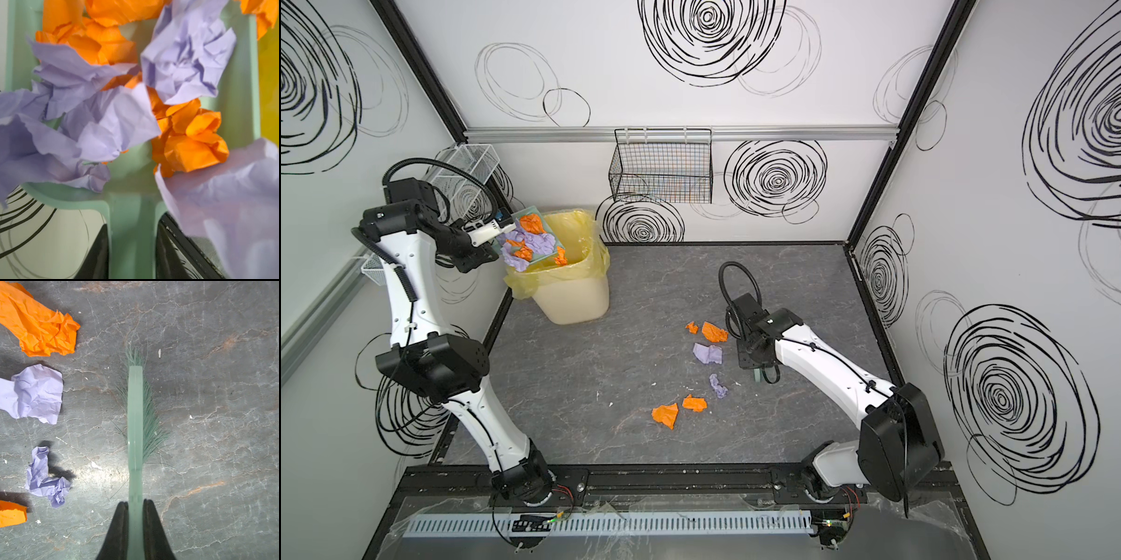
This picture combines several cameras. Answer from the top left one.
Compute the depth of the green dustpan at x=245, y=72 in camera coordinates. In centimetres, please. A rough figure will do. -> The depth is 10cm.
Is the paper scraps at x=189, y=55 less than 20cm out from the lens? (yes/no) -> Yes.
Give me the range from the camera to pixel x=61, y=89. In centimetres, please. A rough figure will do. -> 9cm, roughly.
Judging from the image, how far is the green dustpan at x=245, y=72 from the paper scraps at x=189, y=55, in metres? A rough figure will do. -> Straight line: 0.04m.
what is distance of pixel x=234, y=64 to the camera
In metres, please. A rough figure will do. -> Looks like 0.10m.
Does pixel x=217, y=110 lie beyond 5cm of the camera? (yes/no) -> Yes.
